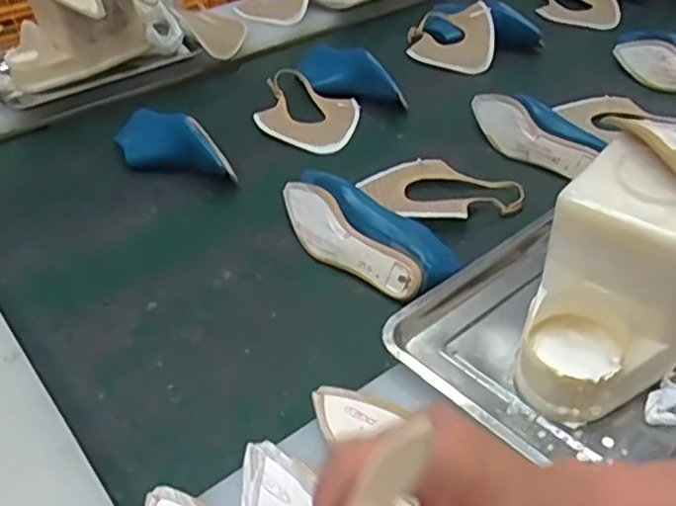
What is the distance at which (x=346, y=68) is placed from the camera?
1.257 meters

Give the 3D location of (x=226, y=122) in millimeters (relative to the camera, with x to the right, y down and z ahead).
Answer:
(-206, -242, 1214)

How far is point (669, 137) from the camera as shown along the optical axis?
0.590 meters

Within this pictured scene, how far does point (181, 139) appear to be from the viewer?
104.2cm

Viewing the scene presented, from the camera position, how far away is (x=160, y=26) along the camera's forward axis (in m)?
1.332

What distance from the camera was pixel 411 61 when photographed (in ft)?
4.762

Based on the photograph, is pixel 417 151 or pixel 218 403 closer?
pixel 218 403

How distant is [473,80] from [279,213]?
0.577 m

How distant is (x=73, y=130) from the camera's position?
1211mm

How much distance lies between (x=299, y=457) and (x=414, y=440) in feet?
1.147

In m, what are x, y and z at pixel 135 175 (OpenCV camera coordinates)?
(-0.328, -0.126, 1.064)

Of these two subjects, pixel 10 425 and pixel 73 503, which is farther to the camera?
pixel 10 425

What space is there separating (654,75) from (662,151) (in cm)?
83.5

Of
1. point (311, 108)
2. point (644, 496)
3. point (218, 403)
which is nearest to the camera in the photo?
point (644, 496)

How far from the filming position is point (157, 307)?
2.695 feet

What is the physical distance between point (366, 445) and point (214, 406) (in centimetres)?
45.1

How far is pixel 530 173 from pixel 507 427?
556 millimetres

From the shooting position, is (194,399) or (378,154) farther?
(378,154)

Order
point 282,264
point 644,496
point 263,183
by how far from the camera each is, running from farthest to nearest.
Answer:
point 263,183 > point 282,264 > point 644,496

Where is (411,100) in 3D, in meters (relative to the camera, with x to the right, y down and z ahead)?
(0.138, -0.285, 1.226)

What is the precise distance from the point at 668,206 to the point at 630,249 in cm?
4.8

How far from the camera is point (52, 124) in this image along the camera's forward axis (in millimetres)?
1224

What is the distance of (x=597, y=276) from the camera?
1.938ft
